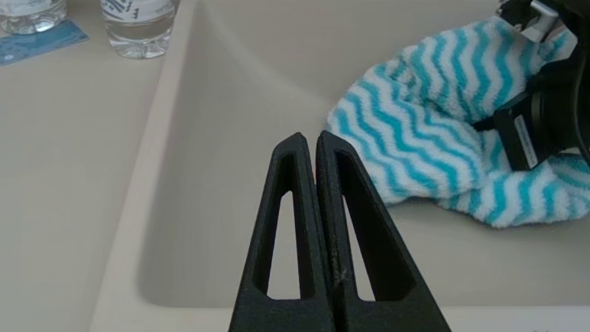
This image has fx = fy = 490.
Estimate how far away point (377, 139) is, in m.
0.376
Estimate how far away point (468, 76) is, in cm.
34.8
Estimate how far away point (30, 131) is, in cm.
37.5
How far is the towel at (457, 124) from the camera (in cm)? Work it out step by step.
Actual span ≈ 14.2 cm
Endpoints: (438, 33), (477, 220)
Span in the image = √((477 - 438)² + (220 - 33)²) = 191 px
Distance = focal length × actual span / span in the image = 490 × 14.2 / 191 = 36.4 cm
